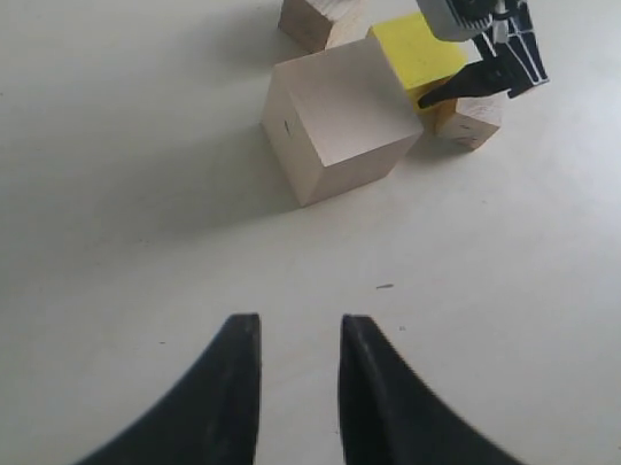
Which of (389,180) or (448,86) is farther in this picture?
(389,180)

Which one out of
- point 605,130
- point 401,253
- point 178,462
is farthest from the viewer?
point 605,130

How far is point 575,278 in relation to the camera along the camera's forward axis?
0.46m

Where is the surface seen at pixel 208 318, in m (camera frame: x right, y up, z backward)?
(-0.071, -0.059, -0.393)

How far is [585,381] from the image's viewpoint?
431mm

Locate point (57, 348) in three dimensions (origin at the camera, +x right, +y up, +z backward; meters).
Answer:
(-0.163, -0.074, -0.368)

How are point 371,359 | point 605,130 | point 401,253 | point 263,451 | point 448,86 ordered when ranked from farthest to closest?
point 605,130 > point 401,253 > point 448,86 > point 263,451 > point 371,359

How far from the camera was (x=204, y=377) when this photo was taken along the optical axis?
0.09 metres

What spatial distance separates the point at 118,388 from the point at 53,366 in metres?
0.04

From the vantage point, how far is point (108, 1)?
0.46 meters

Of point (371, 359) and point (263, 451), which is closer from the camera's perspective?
point (371, 359)

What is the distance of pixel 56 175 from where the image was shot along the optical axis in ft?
1.32

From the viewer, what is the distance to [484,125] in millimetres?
444

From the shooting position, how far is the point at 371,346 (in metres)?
0.10

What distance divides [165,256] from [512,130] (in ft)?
1.02

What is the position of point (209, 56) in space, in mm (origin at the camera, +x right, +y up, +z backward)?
(-83, 145, -459)

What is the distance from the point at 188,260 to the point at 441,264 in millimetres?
191

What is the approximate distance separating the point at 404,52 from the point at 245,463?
36.3 cm

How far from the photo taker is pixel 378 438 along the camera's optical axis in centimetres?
9.4

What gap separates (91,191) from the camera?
0.41 m

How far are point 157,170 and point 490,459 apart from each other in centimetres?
38.2

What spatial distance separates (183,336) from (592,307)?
1.029 ft

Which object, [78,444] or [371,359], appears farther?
[78,444]
